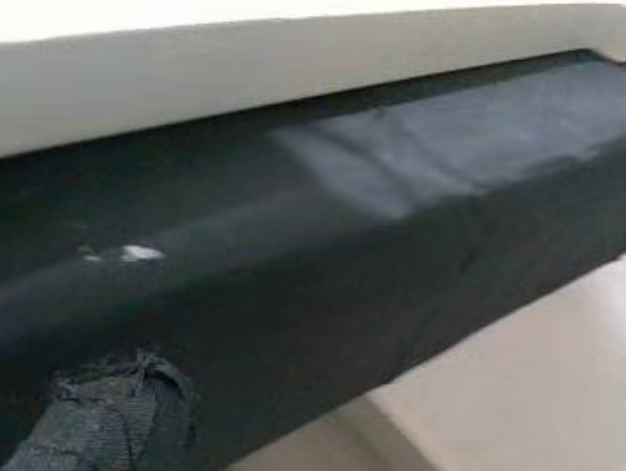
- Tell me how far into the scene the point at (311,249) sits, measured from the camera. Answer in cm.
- In camera coordinates, the point at (311,249) has a depth of 21.7 cm.
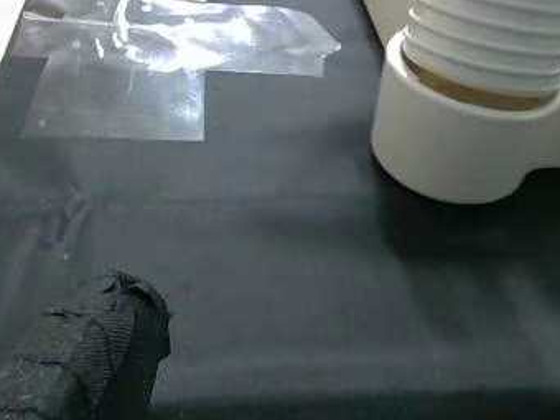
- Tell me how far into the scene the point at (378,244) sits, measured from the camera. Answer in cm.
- In camera coordinates, the point at (378,244) has a depth of 17.7 cm.
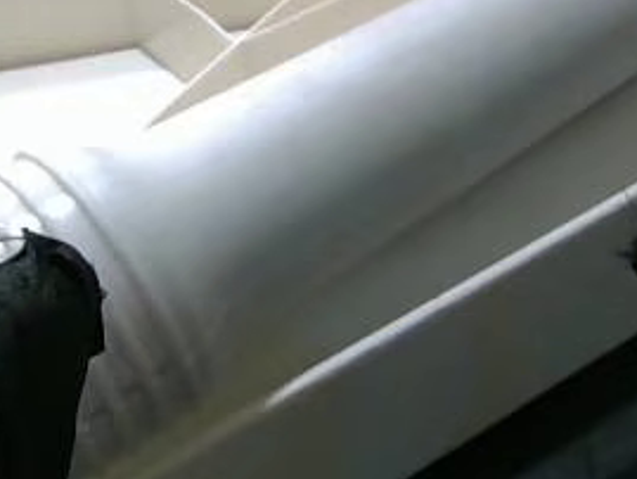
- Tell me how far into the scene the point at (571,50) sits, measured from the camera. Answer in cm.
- In camera coordinates, the point at (571,50) has a depth of 17.7 cm.
